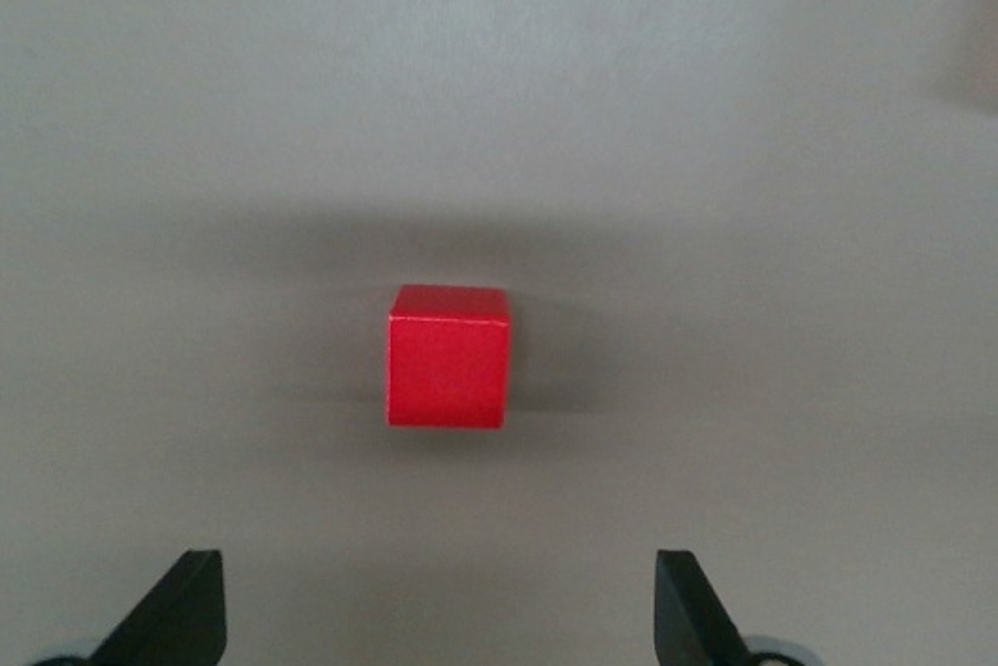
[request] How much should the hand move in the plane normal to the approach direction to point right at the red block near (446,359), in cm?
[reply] left 0.6, up 2.4
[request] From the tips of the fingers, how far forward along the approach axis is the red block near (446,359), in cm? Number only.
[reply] 13.1
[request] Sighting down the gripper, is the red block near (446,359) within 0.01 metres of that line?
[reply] no
